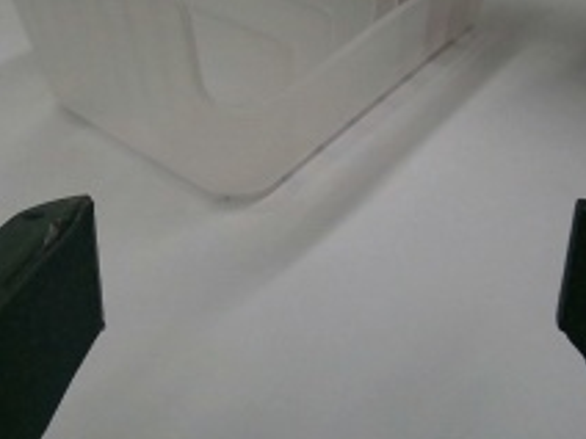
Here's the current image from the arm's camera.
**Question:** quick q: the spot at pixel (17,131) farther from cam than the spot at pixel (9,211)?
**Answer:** yep

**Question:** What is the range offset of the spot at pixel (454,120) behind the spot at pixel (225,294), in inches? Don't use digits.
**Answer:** three inches

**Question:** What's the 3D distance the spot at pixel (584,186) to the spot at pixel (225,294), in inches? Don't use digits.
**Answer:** six inches

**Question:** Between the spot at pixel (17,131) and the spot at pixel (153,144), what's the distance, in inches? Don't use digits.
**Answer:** three inches

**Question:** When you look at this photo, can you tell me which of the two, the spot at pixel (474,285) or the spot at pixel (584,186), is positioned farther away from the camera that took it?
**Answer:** the spot at pixel (584,186)

